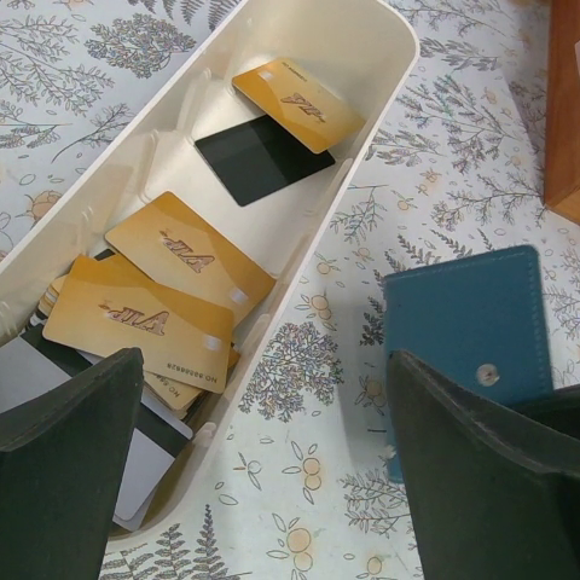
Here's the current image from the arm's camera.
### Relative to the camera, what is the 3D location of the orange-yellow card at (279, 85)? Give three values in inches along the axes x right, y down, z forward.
(0.2, -5.7, 14.1)

